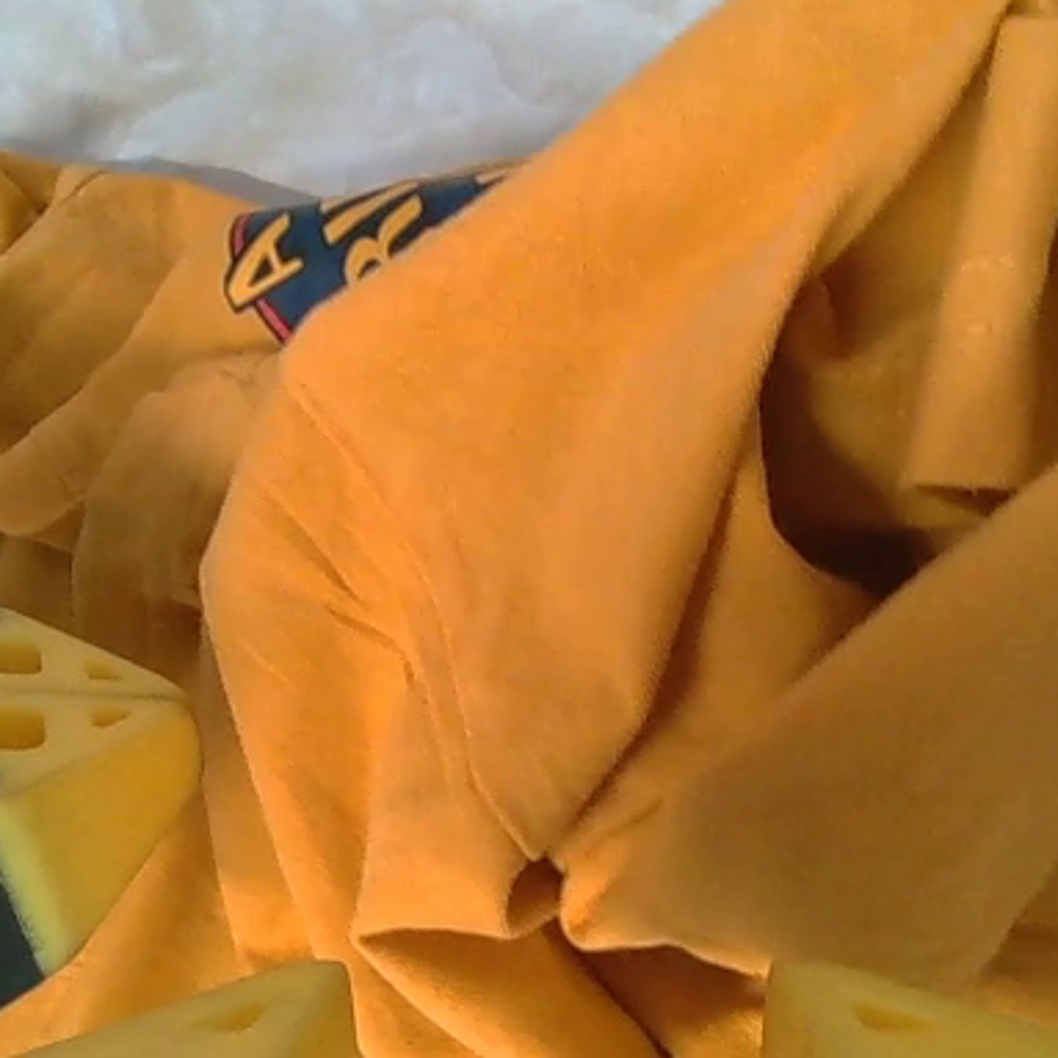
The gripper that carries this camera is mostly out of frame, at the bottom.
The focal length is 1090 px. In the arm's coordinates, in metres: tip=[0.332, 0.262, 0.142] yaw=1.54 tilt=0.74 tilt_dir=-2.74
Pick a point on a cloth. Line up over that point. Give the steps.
Cloth: at (819, 360)
Spot straight below the gripper: (680, 964)
Error right in the image: about 0.021 m
Error up in the image: about 0.075 m
Image right, in the arm's axes = (cos(yaw), sin(yaw)) = (cos(1.54), sin(1.54)) = (0.031, 1.000)
Image up, in the arm's axes = (-sin(yaw), cos(yaw)) = (-1.000, 0.031)
Move = error right * image right + error up * image up = 0.021 * (0.031, 1.000) + 0.075 * (-1.000, 0.031) = (-0.074, 0.023) m
Target = tip + move = (0.332, 0.262) + (-0.074, 0.023) = (0.258, 0.285) m
Length of the move = sqrt((-0.074)^2 + 0.023^2) = 0.077 m
Already lined up (within 0.02 m)? 0.077 >= 0.02, so no
